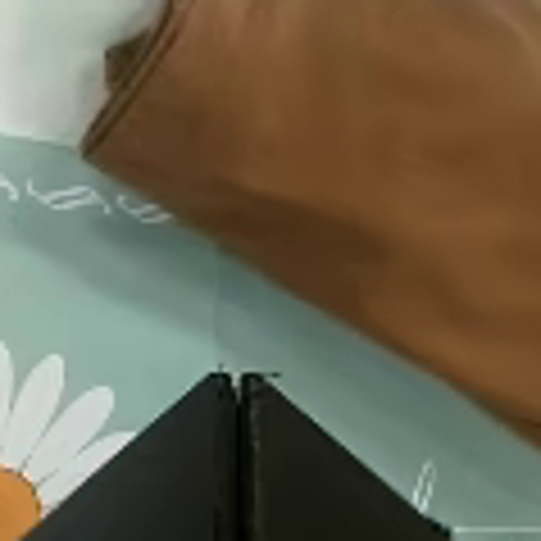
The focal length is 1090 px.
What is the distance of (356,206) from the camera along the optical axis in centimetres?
42.0

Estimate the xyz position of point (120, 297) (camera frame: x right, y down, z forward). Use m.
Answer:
(-0.053, 0.010, 0.386)

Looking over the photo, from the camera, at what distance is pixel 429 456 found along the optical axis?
1.461 feet

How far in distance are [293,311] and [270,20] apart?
11.1cm

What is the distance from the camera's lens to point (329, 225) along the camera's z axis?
1.367ft

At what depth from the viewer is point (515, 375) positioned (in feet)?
1.492

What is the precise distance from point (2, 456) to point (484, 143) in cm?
23.0

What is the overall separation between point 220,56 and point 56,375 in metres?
0.128

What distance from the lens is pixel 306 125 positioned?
41.2 centimetres

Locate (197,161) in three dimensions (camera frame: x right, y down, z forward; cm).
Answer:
(-2.6, -4.0, 39.6)

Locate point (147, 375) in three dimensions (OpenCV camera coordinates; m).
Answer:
(-0.043, 0.037, 0.387)

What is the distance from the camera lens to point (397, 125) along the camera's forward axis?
432 millimetres

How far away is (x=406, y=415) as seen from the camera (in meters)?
0.442

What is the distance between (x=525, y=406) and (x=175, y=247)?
0.165 m

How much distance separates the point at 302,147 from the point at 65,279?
0.334ft

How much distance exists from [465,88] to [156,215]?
14.2cm

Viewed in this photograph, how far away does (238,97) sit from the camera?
0.398 metres

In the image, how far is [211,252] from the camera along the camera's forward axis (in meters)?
0.407
